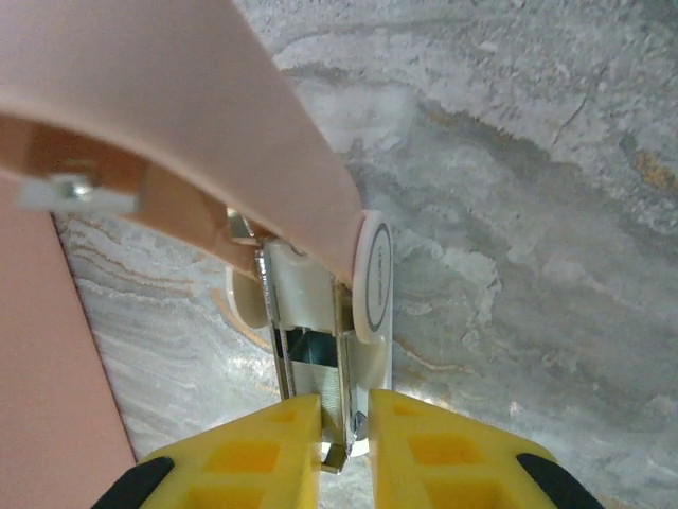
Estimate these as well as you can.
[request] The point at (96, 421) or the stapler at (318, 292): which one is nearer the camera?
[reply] The stapler at (318, 292) is closer.
